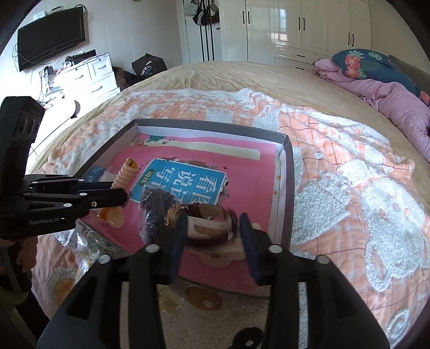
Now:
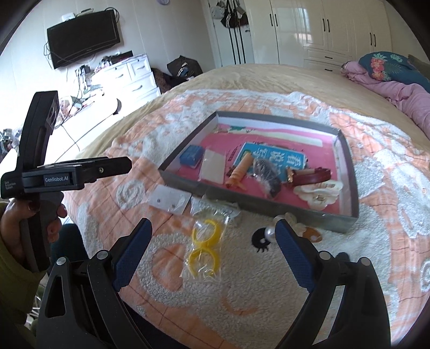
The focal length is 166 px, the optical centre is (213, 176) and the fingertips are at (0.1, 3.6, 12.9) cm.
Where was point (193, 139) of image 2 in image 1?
[101, 156]
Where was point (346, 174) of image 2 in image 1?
[283, 205]
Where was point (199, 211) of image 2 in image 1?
[81, 250]
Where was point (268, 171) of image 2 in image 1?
[151, 208]
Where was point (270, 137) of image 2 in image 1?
[189, 148]
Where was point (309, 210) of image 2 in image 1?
[187, 278]
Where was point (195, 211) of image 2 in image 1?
[79, 249]
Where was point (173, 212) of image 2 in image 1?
[67, 246]
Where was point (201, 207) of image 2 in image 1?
[82, 245]
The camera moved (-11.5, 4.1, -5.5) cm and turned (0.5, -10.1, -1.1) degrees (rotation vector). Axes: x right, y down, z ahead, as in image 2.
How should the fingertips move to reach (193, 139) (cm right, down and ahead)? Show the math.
Same point in image 1: (101, 156)
Lens distortion: too large to triangulate
Estimated depth ≈ 33.3 cm
Right of the camera ≈ -4.2 cm
Down from the camera ≈ -7.7 cm
From the fingertips = (right, down, depth) - fingertips = (-4.2, -7.7, 33.3) - (0.1, 3.6, 12.9) = (-4.3, -11.3, 20.4) cm
Would closing now pinch that exact spot? no
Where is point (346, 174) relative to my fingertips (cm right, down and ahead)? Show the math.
Same point in image 1: (283, 205)
Lens distortion: too large to triangulate
Estimated depth ≈ 21.2 cm
Right of the camera ≈ 22.3 cm
Down from the camera ≈ -0.3 cm
From the fingertips = (right, down, depth) - fingertips = (22.3, -0.3, 21.2) - (0.1, 3.6, 12.9) = (22.2, -3.9, 8.3) cm
Would closing now pinch that exact spot? no
